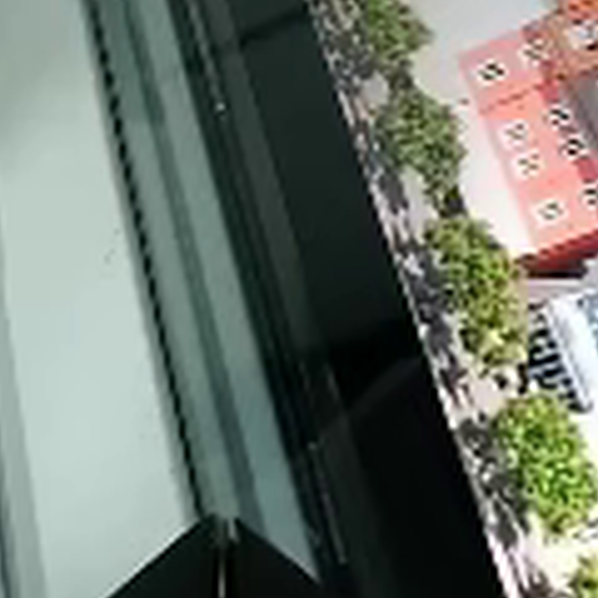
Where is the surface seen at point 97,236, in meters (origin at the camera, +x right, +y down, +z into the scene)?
(-0.094, -0.029, 0.534)

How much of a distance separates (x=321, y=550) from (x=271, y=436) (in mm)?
54

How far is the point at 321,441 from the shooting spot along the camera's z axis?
1.448 ft

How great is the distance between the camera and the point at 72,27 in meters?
0.61

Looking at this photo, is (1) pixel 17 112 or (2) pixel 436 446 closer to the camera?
(2) pixel 436 446

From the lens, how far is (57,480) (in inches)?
18.73

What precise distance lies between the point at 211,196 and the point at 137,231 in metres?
0.04

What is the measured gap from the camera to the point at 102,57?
59.4 cm

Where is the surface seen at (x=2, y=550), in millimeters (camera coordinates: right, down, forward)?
(-124, 105, 464)

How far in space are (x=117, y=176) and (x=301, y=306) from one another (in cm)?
12.9

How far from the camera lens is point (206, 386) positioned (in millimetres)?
473

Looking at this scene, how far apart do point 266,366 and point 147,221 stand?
104mm

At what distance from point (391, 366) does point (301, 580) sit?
12.10 inches

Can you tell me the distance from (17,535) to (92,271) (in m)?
0.13

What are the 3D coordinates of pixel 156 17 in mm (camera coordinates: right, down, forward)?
(-72, -142, 592)

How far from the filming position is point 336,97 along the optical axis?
524 millimetres

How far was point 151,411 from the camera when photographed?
477 millimetres

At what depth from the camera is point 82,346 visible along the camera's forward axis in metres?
0.51

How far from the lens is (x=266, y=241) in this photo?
1.635 feet
